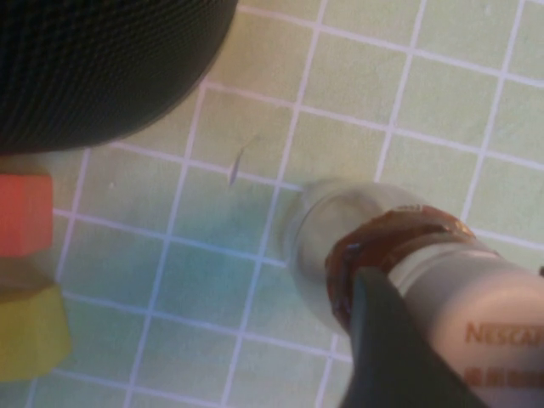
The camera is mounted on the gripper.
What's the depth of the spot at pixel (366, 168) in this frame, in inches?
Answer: 10.6 in
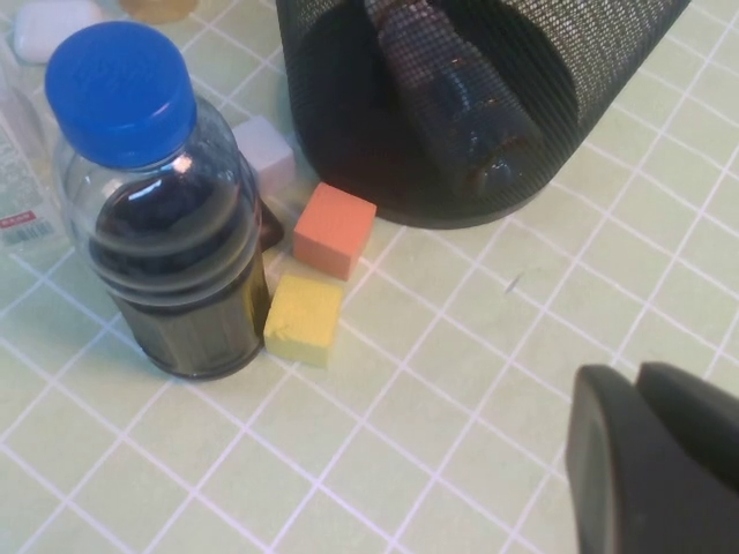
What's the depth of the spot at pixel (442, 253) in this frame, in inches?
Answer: 17.2 in
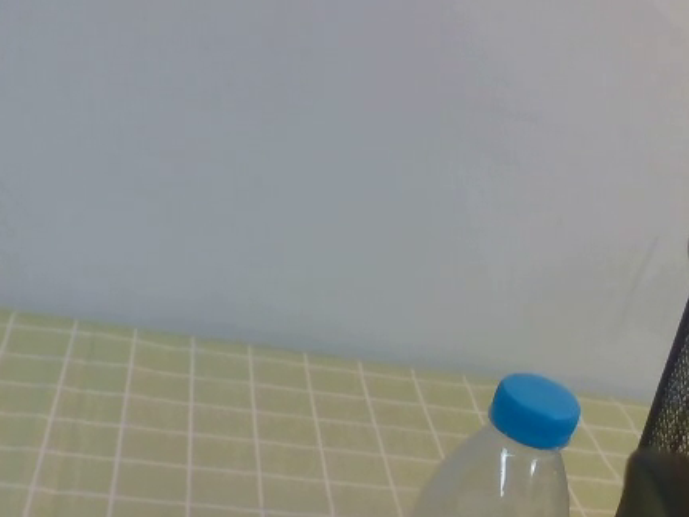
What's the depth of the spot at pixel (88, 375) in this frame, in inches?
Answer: 27.4 in
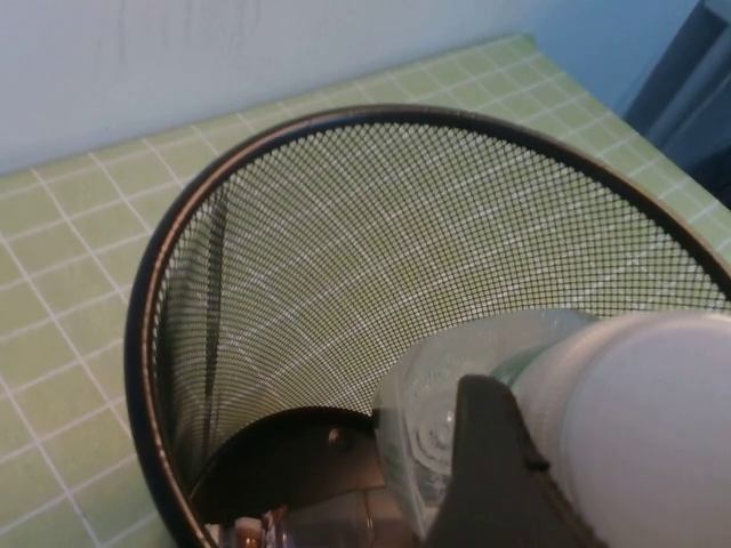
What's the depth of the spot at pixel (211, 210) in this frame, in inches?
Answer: 10.4 in
